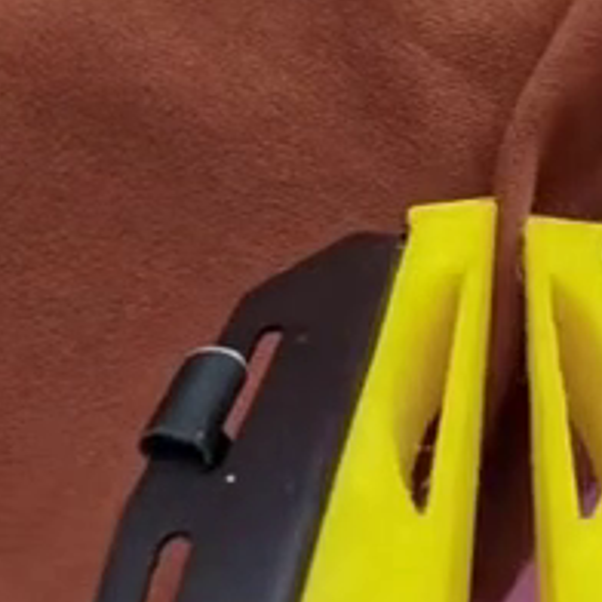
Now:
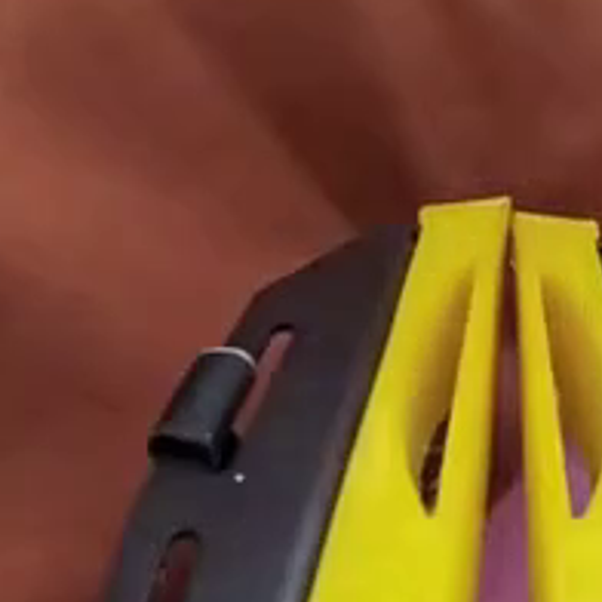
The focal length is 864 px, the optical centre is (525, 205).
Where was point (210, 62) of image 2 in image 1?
[242, 208]
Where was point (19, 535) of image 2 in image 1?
out of view
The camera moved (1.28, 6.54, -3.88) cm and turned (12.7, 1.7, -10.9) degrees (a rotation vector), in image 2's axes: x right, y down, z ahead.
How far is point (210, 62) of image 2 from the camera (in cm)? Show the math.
In image 1: (242, 208)
Lens distortion: too large to triangulate
Depth ≈ 21.5 cm
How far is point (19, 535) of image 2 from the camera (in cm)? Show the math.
In image 1: out of view, so can't triangulate
Depth ≈ 16.1 cm
